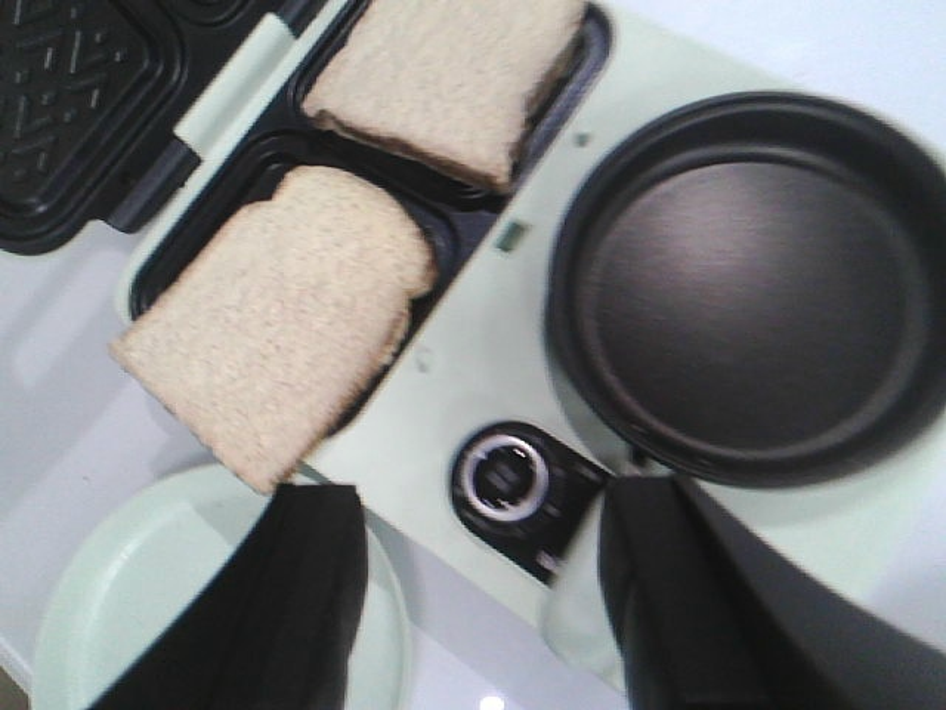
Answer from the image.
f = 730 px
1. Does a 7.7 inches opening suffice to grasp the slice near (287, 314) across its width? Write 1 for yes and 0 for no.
1
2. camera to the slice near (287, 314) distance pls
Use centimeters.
32.3 centimeters
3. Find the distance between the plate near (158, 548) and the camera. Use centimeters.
37.1 centimeters
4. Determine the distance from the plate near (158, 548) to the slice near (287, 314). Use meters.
0.147 meters
